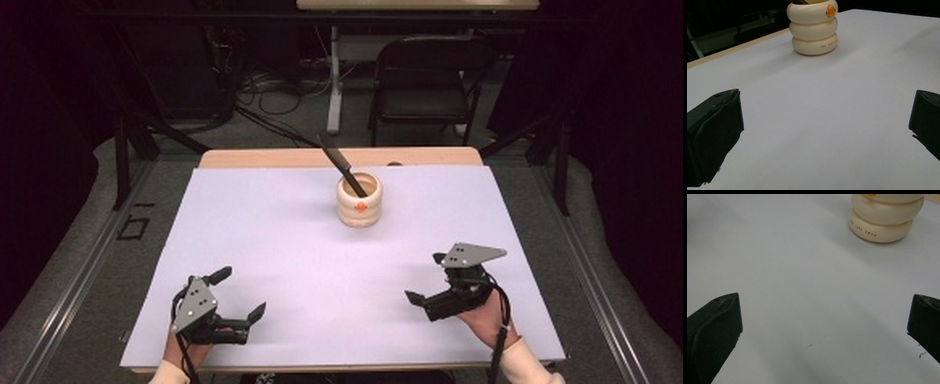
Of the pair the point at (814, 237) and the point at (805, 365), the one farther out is the point at (814, 237).
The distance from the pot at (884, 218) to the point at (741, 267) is 215 mm.
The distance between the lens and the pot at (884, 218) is 239 mm.
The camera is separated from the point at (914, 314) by 85 mm.
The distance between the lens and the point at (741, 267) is 253 mm.
